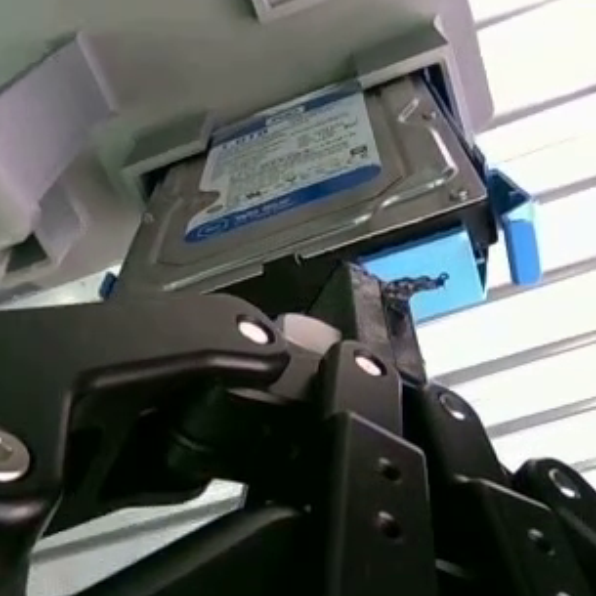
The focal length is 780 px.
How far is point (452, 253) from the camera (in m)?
0.178
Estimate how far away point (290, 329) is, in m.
0.134
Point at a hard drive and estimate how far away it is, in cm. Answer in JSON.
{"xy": [346, 165], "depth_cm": 21.8}
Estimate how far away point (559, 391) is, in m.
0.392
